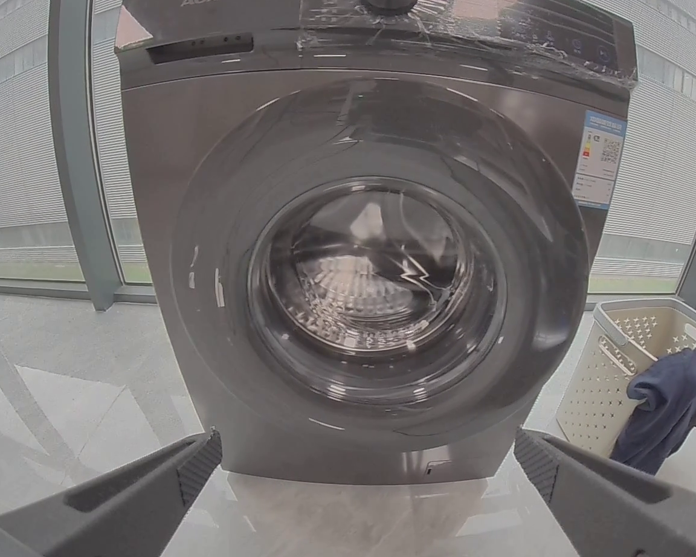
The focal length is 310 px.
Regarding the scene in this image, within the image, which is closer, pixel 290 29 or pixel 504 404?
pixel 290 29

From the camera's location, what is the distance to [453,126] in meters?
0.243

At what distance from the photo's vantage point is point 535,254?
28.4 centimetres

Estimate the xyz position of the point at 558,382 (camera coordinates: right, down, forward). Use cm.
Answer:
(65.6, 32.7, 83.8)

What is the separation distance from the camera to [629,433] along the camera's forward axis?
1.402 ft

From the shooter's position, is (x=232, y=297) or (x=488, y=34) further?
(x=232, y=297)

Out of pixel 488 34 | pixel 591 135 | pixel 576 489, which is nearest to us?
pixel 576 489

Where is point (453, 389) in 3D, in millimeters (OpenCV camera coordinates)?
(136, 144, 382)

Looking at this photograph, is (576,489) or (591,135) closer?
(576,489)

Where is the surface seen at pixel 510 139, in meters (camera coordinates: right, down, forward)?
(0.138, -0.119, 0.235)

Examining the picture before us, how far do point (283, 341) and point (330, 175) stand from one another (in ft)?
0.786

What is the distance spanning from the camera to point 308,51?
25.3 centimetres

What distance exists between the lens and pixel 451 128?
0.244m

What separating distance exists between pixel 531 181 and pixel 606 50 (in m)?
0.191

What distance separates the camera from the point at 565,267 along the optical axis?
0.279 m

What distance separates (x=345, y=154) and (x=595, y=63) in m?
0.284

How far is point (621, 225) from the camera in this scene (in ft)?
3.649

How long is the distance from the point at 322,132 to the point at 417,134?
83mm

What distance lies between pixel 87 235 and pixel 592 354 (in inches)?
65.43

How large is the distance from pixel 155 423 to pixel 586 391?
1057 mm

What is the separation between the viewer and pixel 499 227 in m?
0.284

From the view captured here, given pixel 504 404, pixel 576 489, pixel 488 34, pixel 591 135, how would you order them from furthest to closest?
1. pixel 504 404
2. pixel 591 135
3. pixel 488 34
4. pixel 576 489

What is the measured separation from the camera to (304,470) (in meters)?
0.560
